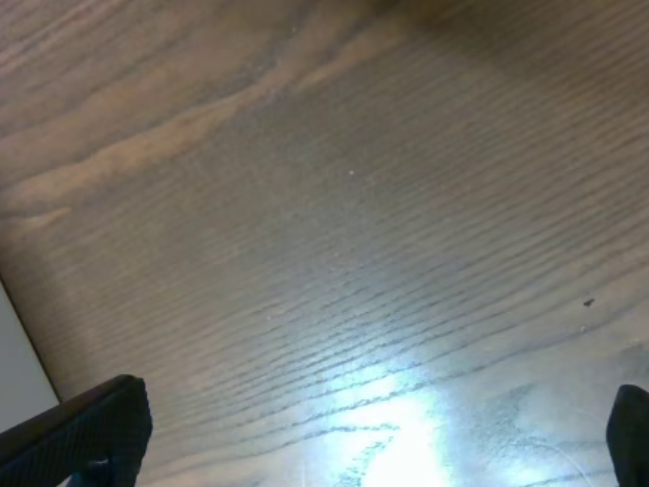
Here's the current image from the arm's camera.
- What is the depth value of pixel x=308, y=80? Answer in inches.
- 9.2 inches
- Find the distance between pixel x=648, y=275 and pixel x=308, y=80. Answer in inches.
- 7.4 inches
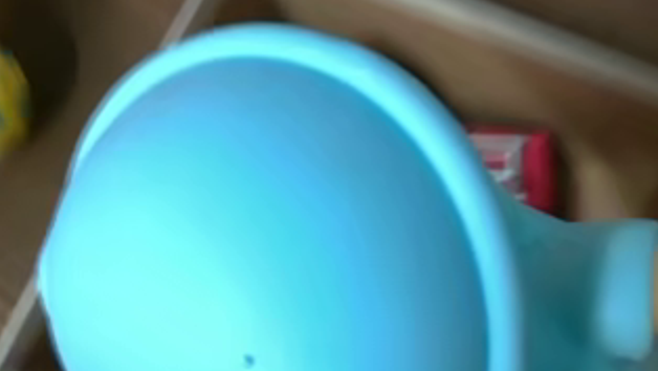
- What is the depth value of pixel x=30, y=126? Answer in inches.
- 14.5 inches
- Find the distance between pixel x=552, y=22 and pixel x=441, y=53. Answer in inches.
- 4.3 inches
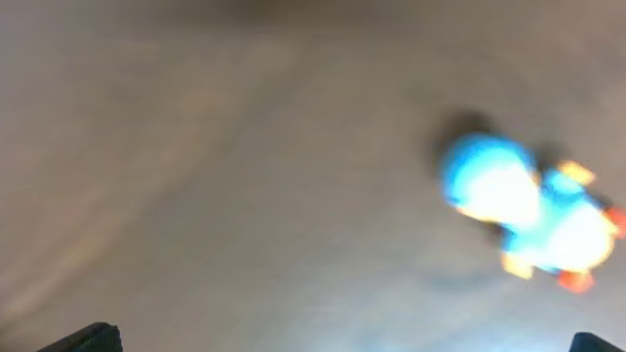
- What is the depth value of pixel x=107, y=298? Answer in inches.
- 14.2 inches
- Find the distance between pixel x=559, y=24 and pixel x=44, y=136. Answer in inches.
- 15.5 inches
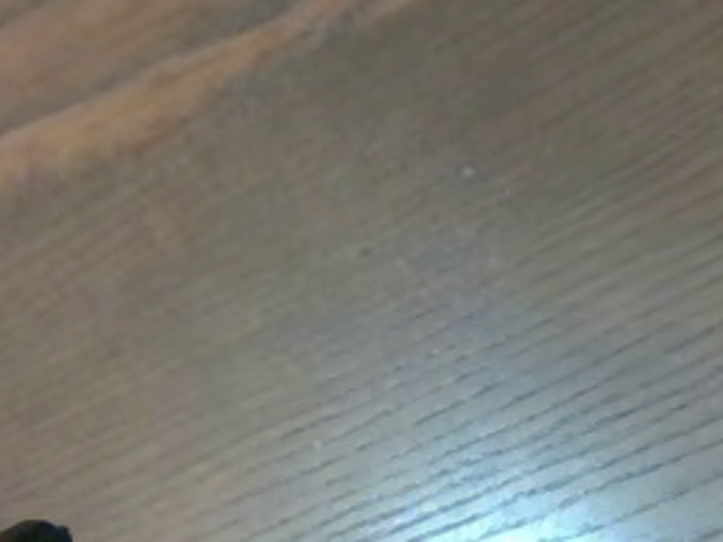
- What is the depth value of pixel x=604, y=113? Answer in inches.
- 9.0 inches
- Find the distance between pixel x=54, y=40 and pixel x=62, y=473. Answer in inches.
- 5.0 inches
